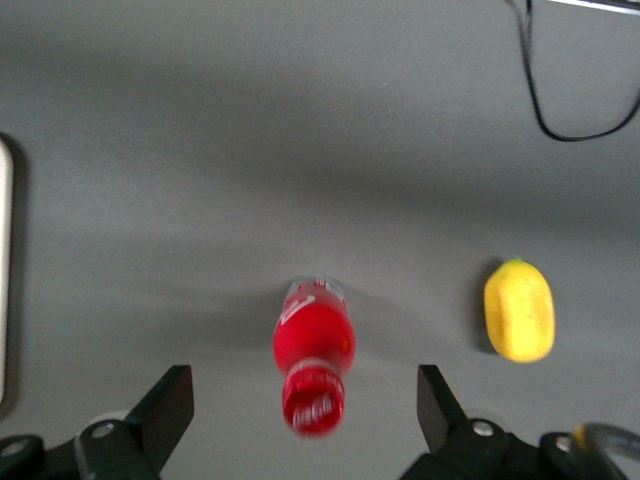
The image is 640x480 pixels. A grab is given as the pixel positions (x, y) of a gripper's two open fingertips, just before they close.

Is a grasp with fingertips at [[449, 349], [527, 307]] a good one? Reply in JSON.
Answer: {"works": false, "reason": "finger_hits_object"}

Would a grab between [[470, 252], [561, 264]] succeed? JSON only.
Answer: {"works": false, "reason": "slips"}

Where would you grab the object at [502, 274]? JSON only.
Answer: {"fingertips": [[469, 339], [551, 288]]}

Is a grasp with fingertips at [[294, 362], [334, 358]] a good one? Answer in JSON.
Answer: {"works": false, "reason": "too_narrow"}

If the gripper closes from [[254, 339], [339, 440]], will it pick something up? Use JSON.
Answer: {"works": true}

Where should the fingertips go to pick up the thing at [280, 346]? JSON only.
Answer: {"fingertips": [[264, 362], [364, 358]]}

